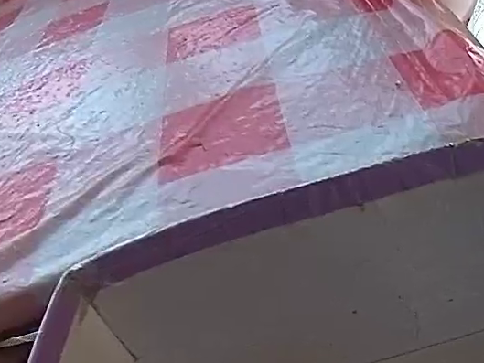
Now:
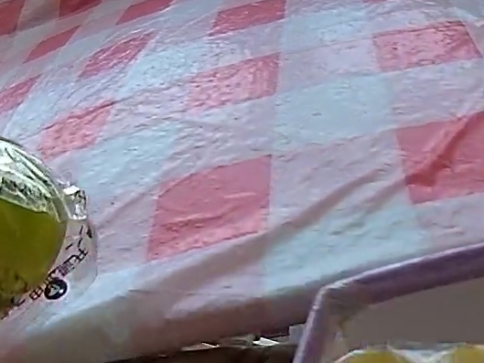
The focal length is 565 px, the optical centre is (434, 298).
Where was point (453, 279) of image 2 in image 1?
[182, 250]
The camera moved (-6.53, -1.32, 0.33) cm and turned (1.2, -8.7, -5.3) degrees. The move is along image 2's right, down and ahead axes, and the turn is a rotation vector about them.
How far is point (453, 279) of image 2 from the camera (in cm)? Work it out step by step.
Match in image 1: (182, 250)
Lens distortion: too large to triangulate
Depth ≈ 19.5 cm
